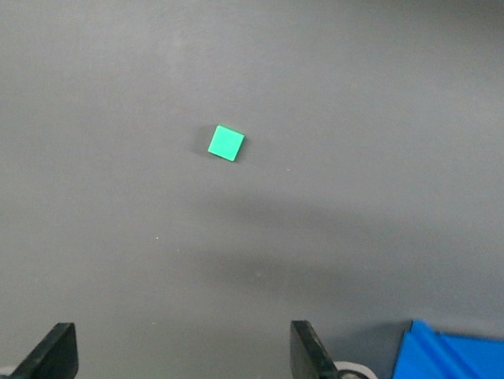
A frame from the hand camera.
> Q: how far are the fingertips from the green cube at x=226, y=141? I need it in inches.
13.7in
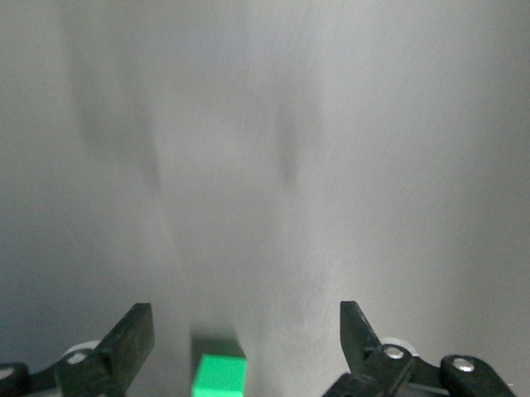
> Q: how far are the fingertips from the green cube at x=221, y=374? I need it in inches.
4.0in
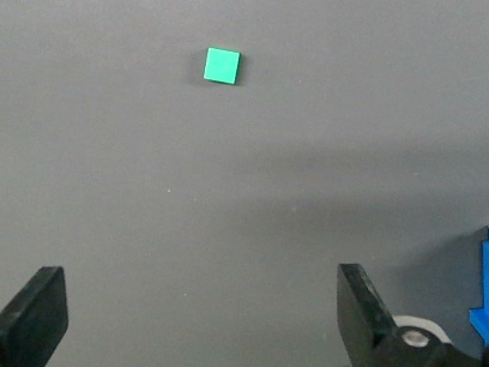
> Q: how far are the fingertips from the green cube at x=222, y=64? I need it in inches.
15.6in
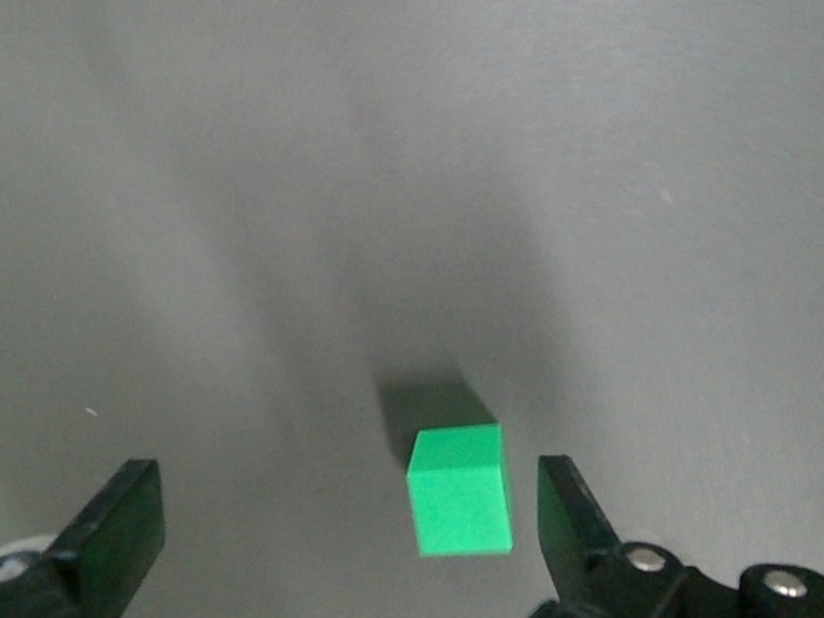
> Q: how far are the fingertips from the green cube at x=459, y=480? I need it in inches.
3.1in
